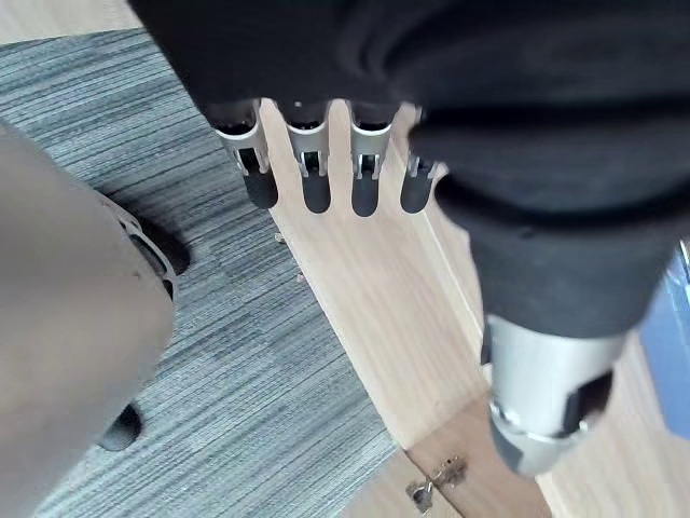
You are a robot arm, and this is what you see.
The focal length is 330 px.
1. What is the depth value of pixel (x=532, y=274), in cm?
4.5 cm
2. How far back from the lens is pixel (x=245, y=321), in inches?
22.7 in
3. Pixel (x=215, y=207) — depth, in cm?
56.0 cm
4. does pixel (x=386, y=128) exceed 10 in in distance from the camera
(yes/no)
no
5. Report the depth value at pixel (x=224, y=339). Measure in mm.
565 mm
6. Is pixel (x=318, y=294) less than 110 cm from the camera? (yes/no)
yes
